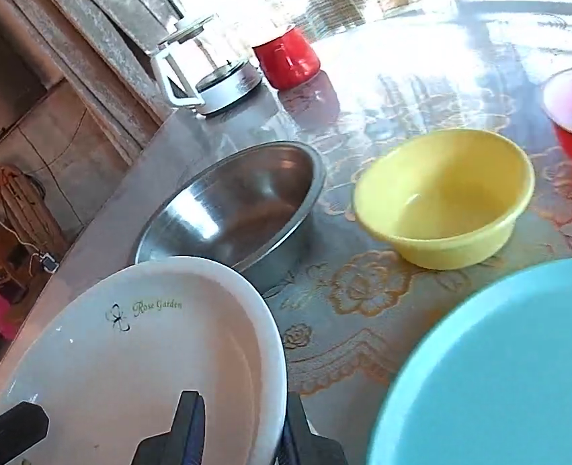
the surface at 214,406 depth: 0.13 meters
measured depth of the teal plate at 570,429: 0.14 meters
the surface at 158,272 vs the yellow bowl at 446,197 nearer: The surface at 158,272
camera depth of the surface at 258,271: 0.27 meters
